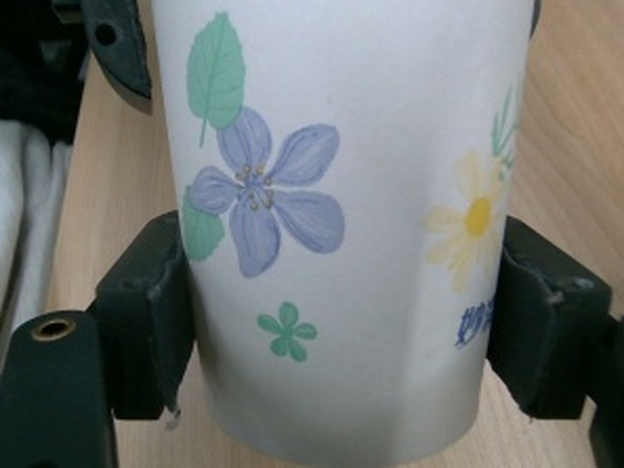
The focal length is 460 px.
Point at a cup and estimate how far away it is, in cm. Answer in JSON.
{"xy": [341, 68], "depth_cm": 5.5}
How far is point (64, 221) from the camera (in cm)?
23.1
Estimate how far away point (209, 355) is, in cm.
8.1
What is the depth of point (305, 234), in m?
0.062
